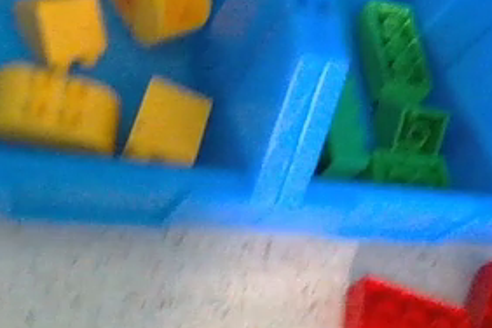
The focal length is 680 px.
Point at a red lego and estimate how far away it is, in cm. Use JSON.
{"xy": [396, 321], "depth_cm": 34.0}
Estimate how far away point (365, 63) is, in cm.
42.6
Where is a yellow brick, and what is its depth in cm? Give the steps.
Location: (168, 129)
Opposite edges: (138, 115), (202, 139)
Apparent size = sqrt((202 - 138)^2 + (139 - 115)^2) = 68 px
Real size ≈ 3.2 cm
Distance from the camera = focal length * real size / apparent size = 680 * 3.2 / 68 = 32.0 cm
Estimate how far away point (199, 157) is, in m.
0.35
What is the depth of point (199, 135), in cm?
32.6
